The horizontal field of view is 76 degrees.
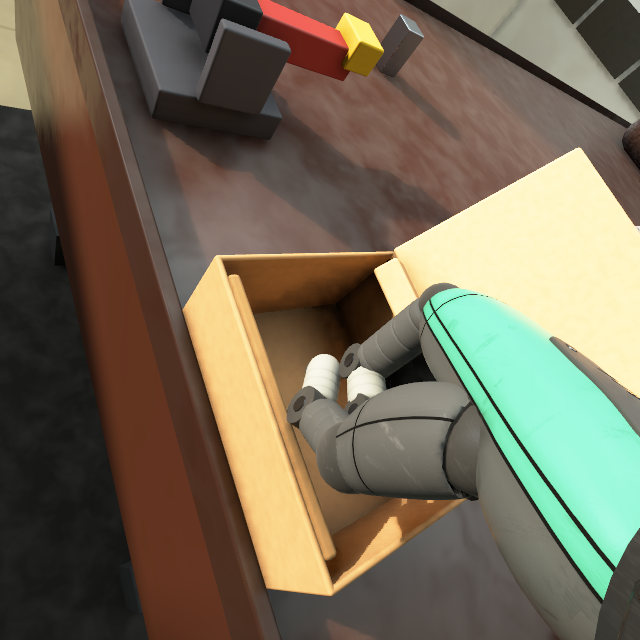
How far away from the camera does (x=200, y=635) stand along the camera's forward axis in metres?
0.247

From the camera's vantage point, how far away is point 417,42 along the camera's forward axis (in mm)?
519

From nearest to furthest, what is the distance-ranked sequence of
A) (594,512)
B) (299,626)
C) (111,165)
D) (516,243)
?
(594,512) < (299,626) < (516,243) < (111,165)

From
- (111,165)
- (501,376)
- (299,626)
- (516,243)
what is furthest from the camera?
(111,165)

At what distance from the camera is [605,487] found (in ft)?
0.214

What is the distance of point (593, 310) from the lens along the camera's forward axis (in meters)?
0.202

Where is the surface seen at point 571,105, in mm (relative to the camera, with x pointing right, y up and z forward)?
(736, 628, 1186)

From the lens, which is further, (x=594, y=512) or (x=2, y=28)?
(x=2, y=28)

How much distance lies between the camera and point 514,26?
2878 millimetres

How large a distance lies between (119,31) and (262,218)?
7.19 inches

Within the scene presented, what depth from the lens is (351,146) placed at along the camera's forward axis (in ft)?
1.373

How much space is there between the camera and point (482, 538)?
28.0cm

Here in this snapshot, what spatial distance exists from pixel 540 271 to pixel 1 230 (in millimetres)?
1050

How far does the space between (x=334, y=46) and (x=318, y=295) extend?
0.717 ft

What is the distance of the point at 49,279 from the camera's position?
0.880 meters

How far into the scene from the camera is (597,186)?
207 mm

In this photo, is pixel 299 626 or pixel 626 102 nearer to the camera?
pixel 299 626

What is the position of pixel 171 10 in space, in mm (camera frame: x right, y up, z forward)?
(-116, 241, 315)

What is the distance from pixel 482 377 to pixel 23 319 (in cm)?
96.5

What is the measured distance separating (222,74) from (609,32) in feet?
10.616

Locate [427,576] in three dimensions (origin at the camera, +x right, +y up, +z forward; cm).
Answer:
(6.5, -15.4, 24.4)

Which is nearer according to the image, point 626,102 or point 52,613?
point 52,613
